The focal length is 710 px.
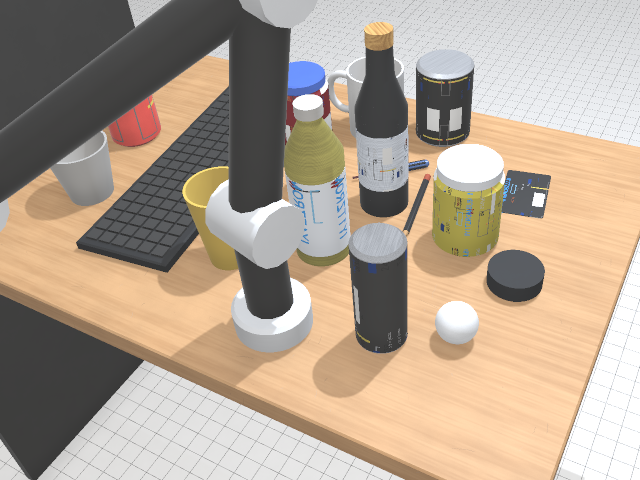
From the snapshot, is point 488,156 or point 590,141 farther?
point 590,141

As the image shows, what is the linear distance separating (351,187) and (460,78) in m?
0.193

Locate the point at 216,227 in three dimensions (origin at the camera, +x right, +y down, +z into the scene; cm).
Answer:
(-9.5, -1.1, 64.9)

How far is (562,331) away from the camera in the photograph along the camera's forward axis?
0.712 meters

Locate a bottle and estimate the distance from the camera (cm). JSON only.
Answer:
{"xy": [381, 128], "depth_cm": 77.9}

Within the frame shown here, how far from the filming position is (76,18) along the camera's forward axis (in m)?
1.165

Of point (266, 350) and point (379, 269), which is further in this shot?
point (266, 350)

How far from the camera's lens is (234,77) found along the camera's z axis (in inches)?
22.21

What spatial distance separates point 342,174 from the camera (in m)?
0.746

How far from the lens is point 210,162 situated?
37.51 inches

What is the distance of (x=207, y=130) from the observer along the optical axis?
1013mm

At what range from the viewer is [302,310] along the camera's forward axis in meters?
0.716

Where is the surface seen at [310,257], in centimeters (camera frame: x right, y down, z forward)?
(-1.1, 2.0, 80.6)

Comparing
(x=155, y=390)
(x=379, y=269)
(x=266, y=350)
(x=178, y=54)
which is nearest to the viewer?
(x=178, y=54)

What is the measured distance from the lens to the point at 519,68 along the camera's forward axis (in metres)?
2.404

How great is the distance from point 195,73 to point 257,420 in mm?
708

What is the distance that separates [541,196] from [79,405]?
1032 millimetres

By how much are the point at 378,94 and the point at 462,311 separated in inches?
9.81

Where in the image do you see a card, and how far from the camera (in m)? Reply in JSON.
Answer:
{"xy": [525, 193], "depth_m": 0.874}
